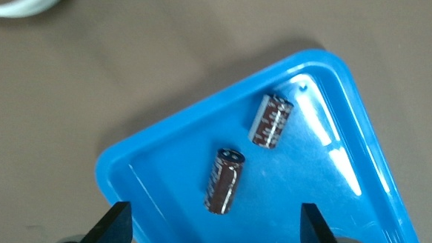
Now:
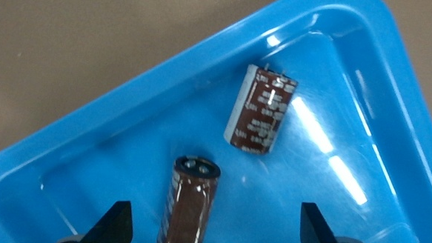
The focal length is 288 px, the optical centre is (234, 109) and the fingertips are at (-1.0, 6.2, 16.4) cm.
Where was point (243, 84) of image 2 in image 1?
[260, 106]
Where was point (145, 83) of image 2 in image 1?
[198, 107]
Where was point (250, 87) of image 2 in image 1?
[264, 109]
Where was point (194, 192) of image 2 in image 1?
[229, 170]
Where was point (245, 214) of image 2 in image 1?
[259, 185]
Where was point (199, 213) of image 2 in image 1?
[231, 183]
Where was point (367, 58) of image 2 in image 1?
[335, 92]
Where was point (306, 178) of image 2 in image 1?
[299, 163]
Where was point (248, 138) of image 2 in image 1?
[263, 139]
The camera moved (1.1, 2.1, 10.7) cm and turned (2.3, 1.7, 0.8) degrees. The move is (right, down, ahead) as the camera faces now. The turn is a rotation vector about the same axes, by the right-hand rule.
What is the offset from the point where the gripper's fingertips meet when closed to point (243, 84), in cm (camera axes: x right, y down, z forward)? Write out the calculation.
In image 1: (260, 106)
Lens distortion: small
Corrected for the turn = (260, 106) rotated by (-2.3, -1.7, -0.8) degrees = (251, 117)
Disparity in y = 117 - 84 = 33 px
Pixels from centre = 117 - 109 = 8 px
Depth = (focal length * move down - pixels from centre * move ahead) / disparity = (288 * 2.1 - 8 * 10.7) / 33 = (604.8 - 85.6) / 33 = 519.2 / 33 = 15.7 cm
Right of the camera = (x - centre x) * depth / focal length = (243 - 234) * 15.7 / 288 = 0.5 cm
Down from the camera = (y - centre y) * depth / focal length = (84 - 109) * 15.7 / 288 = -1.4 cm
From the fingertips = (right, down, depth) - fingertips = (0.5, -1.4, 15.7) - (-1.0, 6.2, 16.4) = (1.5, -7.6, -0.7) cm
Is that point where the fingertips would close? no
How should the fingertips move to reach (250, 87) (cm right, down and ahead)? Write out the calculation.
In image 1: (264, 109)
Lens distortion: small
Corrected for the turn = (264, 109) rotated by (-2.3, -1.7, -0.8) degrees = (255, 120)
Disparity in y = 120 - 87 = 33 px
Pixels from centre = 120 - 109 = 11 px
Depth = (focal length * move down - pixels from centre * move ahead) / disparity = (288 * 2.1 - 11 * 10.7) / 33 = (604.8 - 117.7) / 33 = 487.1 / 33 = 14.8 cm
Right of the camera = (x - centre x) * depth / focal length = (250 - 234) * 14.8 / 288 = 0.8 cm
Down from the camera = (y - centre y) * depth / focal length = (87 - 109) * 14.8 / 288 = -1.1 cm
From the fingertips = (right, down, depth) - fingertips = (0.8, -1.1, 14.8) - (-1.0, 6.2, 16.4) = (1.8, -7.3, -1.6) cm
Is that point where the fingertips would close? no
